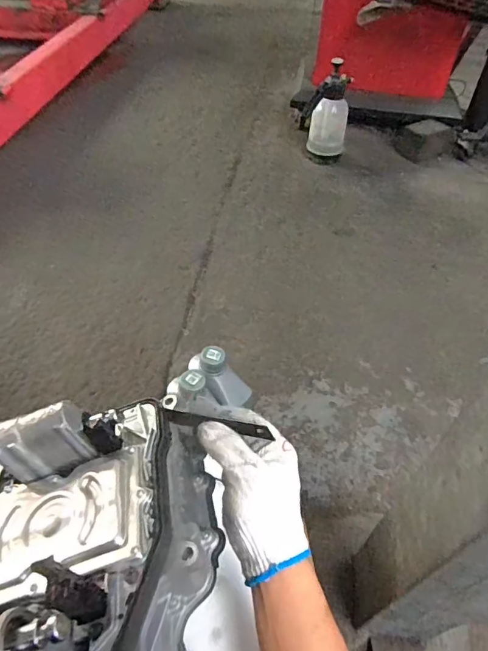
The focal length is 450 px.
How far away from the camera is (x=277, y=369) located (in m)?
1.01

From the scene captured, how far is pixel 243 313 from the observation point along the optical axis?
112.4 centimetres

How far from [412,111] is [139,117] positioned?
1.10 metres

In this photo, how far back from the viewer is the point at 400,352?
1064mm

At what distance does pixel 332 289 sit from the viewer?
121.2 centimetres

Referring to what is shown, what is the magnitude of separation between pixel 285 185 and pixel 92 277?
76.5cm

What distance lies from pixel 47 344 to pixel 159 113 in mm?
1354

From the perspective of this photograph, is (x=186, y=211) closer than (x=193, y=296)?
No

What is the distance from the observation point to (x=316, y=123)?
1.60m

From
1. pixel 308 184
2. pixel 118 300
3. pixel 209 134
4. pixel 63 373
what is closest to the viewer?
pixel 63 373

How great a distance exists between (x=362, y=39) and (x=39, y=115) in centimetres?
127.5

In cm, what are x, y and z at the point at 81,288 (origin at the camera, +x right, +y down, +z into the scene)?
(-41.1, -9.3, 115.2)

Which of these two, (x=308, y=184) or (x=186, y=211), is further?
(x=308, y=184)

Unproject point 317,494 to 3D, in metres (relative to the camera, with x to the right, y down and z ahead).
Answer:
(0.132, 0.301, 0.810)

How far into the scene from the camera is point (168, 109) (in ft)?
6.54

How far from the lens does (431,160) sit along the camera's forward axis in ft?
5.71

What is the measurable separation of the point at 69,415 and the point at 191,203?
121.5 cm

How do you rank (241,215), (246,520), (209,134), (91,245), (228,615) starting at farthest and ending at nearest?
(209,134)
(241,215)
(91,245)
(228,615)
(246,520)

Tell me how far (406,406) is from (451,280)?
1.476 feet

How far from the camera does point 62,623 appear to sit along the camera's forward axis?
0.29 m

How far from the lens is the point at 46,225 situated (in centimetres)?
134.2

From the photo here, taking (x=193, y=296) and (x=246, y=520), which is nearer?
(x=246, y=520)

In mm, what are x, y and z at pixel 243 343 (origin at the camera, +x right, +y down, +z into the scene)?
(-2, 41, 1050)
